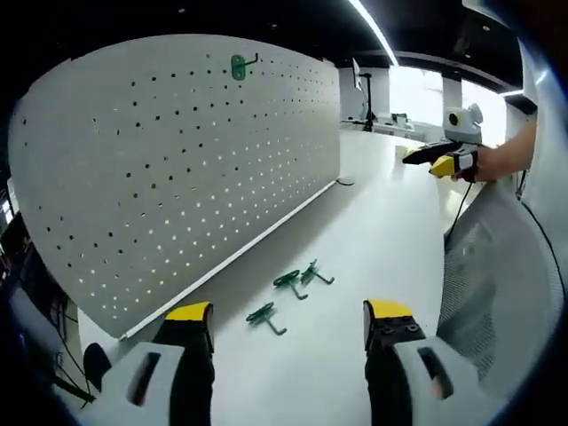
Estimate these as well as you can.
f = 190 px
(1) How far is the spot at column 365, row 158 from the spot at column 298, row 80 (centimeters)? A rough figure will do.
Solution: 64 centimeters
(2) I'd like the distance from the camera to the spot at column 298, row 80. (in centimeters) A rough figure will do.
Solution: 31 centimeters
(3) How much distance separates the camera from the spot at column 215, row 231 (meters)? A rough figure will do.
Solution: 0.28 meters
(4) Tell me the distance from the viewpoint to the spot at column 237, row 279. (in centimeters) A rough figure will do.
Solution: 29 centimeters
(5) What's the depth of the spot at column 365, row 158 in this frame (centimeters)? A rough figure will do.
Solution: 84 centimeters
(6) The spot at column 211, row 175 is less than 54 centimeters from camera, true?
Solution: yes
